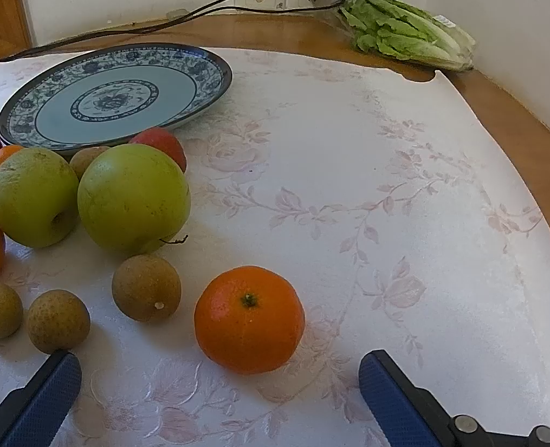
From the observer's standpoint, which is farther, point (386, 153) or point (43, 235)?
point (386, 153)

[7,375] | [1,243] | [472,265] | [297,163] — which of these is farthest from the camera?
[297,163]

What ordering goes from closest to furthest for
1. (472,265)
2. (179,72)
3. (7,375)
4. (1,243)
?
(7,375), (1,243), (472,265), (179,72)

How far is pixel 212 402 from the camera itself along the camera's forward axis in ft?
0.323

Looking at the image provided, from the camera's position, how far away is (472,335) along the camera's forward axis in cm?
12.7

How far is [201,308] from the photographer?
102 millimetres

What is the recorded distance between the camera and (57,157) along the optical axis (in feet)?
0.398

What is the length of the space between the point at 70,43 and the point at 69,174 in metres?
0.398

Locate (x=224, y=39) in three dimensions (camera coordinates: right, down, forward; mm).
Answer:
(-54, -230, 368)

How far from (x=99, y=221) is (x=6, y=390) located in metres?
0.077

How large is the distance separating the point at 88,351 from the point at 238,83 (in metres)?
0.230

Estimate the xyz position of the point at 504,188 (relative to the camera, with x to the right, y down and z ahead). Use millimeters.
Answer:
(173, -31, 206)

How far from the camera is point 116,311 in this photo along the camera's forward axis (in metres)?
0.115

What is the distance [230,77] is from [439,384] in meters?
0.220

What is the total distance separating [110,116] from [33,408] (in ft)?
0.645

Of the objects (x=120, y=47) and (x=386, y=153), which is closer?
(x=386, y=153)

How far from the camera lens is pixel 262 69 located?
0.287 m

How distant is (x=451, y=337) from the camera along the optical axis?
126mm

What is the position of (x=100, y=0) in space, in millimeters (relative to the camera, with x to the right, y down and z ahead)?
(-246, -358, 380)

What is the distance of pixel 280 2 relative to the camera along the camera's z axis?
48.7 cm

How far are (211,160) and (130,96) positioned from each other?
0.335 ft

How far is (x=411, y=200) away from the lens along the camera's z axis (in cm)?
18.0

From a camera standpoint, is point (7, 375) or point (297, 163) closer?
point (7, 375)
